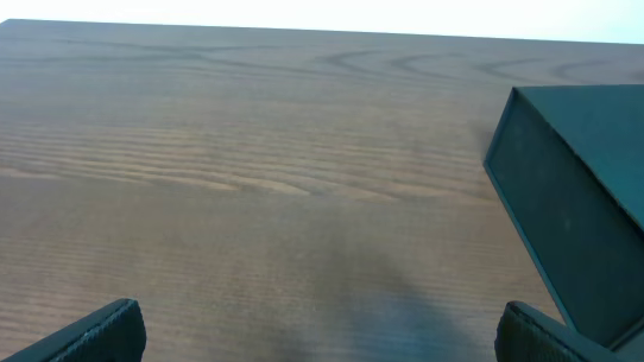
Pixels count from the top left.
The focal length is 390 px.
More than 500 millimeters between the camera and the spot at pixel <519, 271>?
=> no
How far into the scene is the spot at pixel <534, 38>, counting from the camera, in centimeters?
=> 58.6 centimeters
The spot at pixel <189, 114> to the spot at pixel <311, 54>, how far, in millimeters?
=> 199 millimeters
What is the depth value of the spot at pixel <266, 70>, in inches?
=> 19.1 inches
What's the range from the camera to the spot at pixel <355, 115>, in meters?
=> 0.415 meters
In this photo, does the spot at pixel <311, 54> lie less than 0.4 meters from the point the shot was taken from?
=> no
